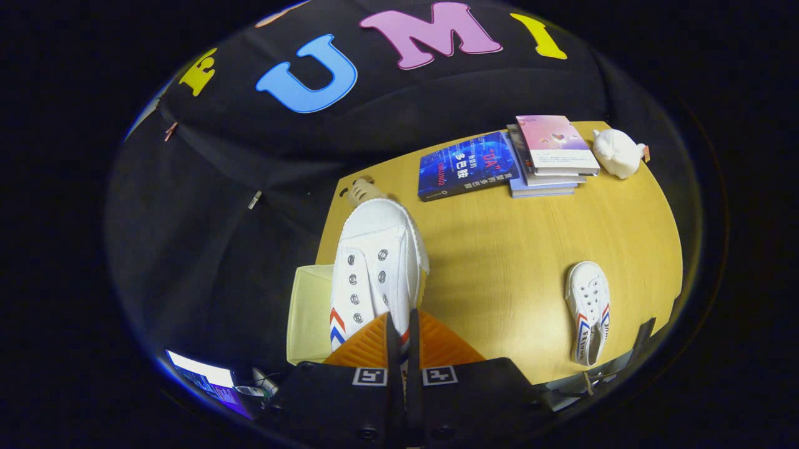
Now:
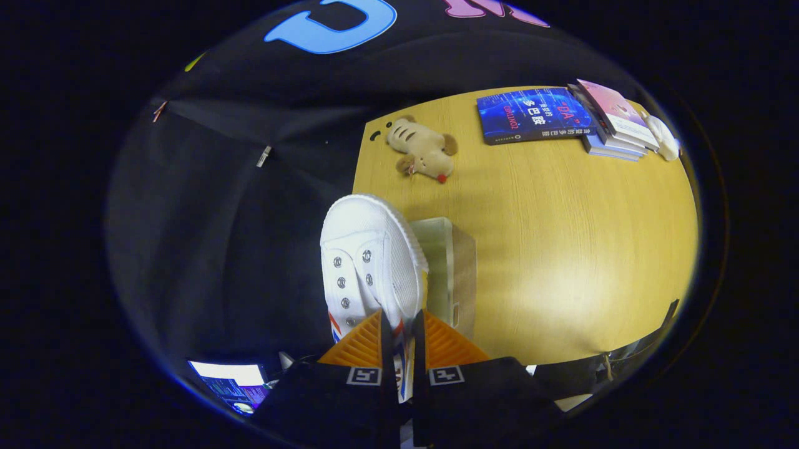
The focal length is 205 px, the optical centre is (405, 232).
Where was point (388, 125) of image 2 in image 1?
[353, 183]
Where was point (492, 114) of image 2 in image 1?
[428, 172]
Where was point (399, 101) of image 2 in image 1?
[363, 160]
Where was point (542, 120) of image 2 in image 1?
[465, 172]
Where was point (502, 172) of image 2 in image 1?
[428, 224]
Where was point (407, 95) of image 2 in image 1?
[371, 154]
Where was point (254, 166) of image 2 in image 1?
[246, 208]
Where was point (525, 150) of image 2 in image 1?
[452, 203]
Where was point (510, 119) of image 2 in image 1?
[440, 176]
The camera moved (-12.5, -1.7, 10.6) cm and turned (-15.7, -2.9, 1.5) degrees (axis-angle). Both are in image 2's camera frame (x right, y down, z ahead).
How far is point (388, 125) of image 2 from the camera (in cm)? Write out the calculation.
Match in image 1: (353, 183)
Lens distortion: too large to triangulate
Depth ≈ 62.3 cm
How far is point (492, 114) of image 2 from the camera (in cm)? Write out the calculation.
Match in image 1: (428, 172)
Lens distortion: too large to triangulate
Depth ≈ 37.9 cm
